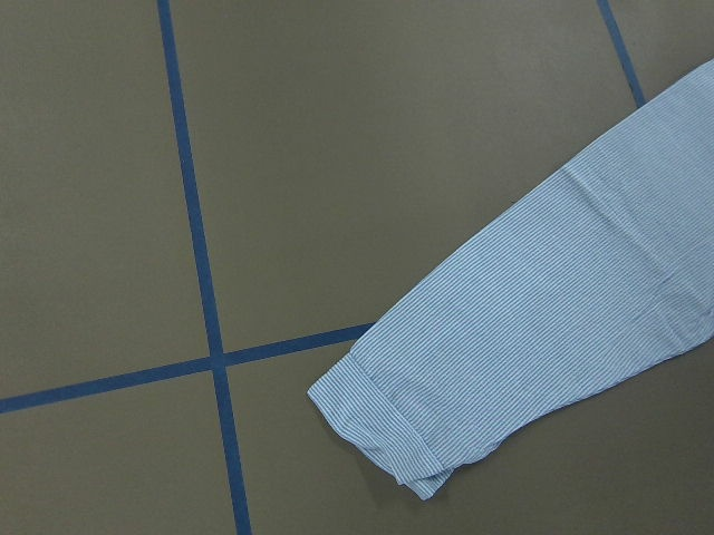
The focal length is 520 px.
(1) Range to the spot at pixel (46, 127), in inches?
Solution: Somewhere near 16.5 inches.
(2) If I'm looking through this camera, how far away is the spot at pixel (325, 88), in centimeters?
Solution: Looks like 44.4 centimeters.
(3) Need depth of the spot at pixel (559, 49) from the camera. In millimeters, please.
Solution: It's about 471 millimeters away.
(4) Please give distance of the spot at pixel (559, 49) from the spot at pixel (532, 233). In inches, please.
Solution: 7.2 inches or so.
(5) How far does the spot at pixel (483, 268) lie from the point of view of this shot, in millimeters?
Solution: The depth is 412 millimeters.
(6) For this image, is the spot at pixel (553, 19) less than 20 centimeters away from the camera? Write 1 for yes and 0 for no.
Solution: 0
